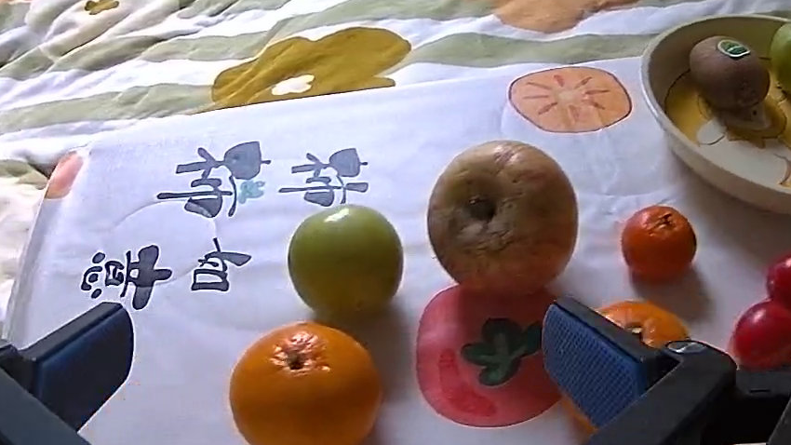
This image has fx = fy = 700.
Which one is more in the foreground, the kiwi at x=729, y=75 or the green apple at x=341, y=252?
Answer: the green apple
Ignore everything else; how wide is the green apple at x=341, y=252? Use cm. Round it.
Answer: around 5 centimeters
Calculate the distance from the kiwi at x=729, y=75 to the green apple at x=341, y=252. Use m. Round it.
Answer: around 0.27 meters
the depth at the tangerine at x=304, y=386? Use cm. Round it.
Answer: around 26 centimeters
